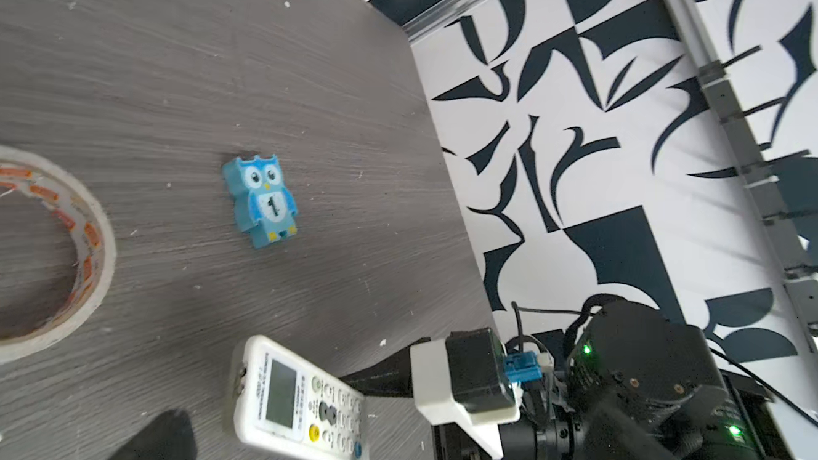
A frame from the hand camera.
[request] Which of the white remote control or the tape roll sits with a smaller gap to the image's lower border? Return JSON.
[reply] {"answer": "the white remote control"}
[request] If you removed whichever of the white remote control or the tape roll is further right in the image, which would remain? Return JSON.
[reply] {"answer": "the tape roll"}
[request] Viewing the camera frame correctly, on which side of the gripper is the tape roll, left or right? Return JSON.
[reply] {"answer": "left"}
[request] If the gripper shifted slightly right, as seen from its camera, would its distance to the white remote control become smaller or larger? Return JSON.
[reply] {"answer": "larger"}
